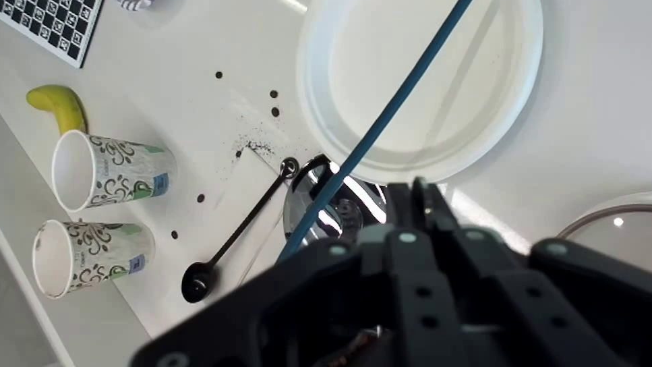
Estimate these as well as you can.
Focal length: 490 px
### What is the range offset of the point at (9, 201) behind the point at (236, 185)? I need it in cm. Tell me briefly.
About 18.2 cm further away.

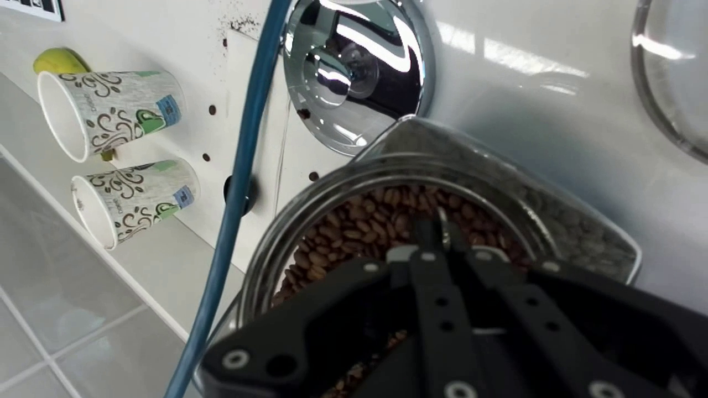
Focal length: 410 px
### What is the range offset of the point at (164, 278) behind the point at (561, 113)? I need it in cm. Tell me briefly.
About 26.4 cm further away.

